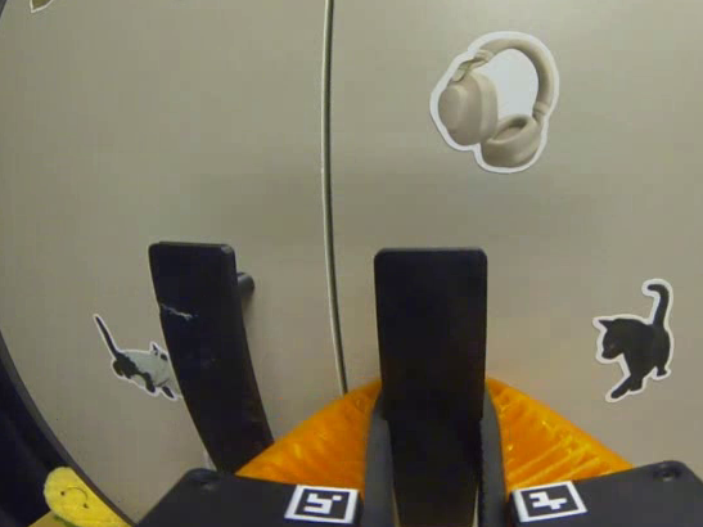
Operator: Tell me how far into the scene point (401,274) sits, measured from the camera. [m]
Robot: ~0.116m
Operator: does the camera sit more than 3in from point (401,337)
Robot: yes
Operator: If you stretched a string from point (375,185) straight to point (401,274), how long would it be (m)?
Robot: ~0.061m
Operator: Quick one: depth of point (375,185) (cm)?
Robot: ~16.2cm
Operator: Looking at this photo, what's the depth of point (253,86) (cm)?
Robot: ~16.4cm
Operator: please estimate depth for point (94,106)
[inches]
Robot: ~7.3in
